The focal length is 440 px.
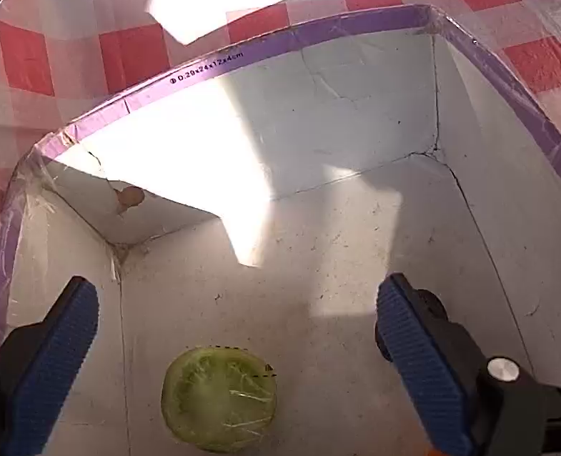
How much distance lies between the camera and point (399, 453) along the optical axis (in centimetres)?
20.7

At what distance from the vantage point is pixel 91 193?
258 mm

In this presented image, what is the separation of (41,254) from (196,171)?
0.108 metres

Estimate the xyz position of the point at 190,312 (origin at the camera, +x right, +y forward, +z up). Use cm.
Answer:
(-5.7, 27.9, -5.6)

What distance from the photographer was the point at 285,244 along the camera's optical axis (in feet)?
0.930

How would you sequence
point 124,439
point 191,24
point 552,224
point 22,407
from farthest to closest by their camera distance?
1. point 191,24
2. point 124,439
3. point 552,224
4. point 22,407

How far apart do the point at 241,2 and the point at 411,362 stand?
0.356 metres

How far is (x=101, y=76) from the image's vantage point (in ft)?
1.097

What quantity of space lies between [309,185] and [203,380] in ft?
0.473

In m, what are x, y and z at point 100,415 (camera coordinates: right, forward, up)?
(-0.103, 0.231, -0.115)

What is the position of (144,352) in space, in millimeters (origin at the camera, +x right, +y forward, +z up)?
(-87, 273, -83)

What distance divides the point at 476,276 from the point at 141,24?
0.326 metres

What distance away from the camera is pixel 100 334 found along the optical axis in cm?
25.9

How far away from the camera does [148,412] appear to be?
0.253 meters

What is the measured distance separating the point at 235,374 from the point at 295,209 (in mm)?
118

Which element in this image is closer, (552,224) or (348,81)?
(552,224)

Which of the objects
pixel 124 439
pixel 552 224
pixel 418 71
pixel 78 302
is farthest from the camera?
pixel 124 439

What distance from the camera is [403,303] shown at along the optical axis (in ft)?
0.342

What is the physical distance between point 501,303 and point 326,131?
145 mm

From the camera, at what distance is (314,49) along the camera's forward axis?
0.699ft

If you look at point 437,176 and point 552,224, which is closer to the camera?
point 552,224

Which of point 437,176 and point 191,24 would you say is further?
point 191,24

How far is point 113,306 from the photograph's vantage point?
28.4cm
